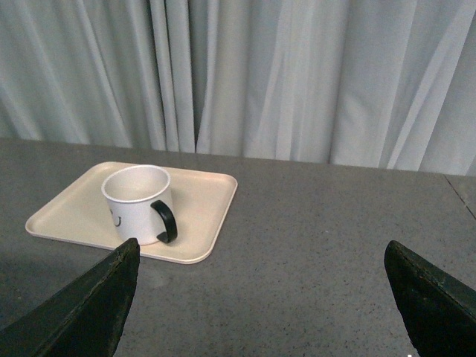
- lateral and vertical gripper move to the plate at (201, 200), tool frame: 0.074 m left and 0.222 m down
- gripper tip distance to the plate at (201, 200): 0.433 m
